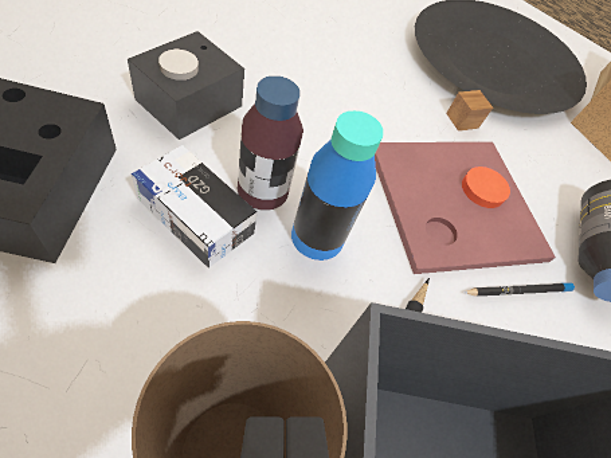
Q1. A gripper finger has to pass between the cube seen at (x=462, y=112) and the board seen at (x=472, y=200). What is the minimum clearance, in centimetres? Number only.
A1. 2.4

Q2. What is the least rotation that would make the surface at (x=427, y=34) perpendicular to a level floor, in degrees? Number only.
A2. 76

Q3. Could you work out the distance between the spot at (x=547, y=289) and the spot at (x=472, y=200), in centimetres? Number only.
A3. 10.2

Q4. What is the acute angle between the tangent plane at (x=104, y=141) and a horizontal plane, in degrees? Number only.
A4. 90

